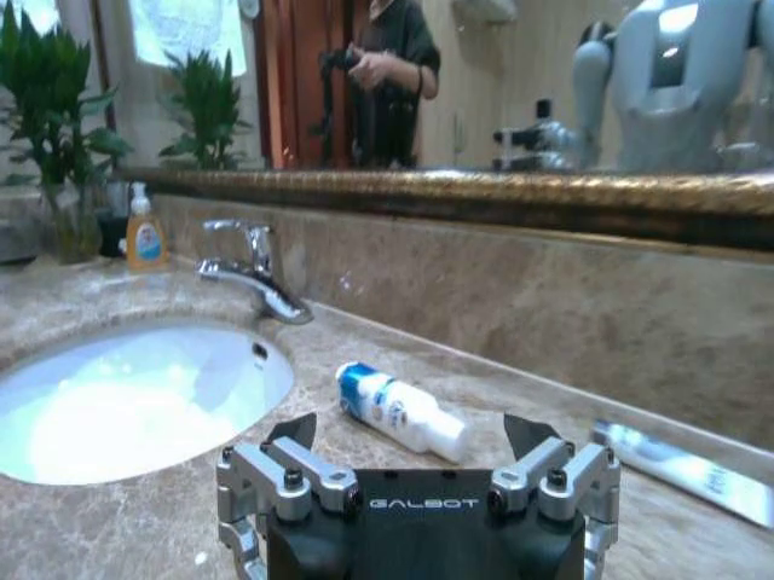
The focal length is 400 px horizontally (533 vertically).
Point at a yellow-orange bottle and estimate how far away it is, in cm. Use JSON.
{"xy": [144, 231], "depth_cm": 100.1}
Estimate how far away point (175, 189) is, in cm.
109.7
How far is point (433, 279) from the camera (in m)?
0.541
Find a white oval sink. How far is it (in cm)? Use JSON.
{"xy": [122, 412], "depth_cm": 48.1}
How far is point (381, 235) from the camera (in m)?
0.598
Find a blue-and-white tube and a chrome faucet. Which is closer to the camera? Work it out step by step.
Blue-and-white tube: at (399, 410), depth: about 35.6 cm
Chrome faucet: at (256, 276), depth: about 62.7 cm
Compare the depths: 35.6 < 62.7
Answer: blue-and-white tube
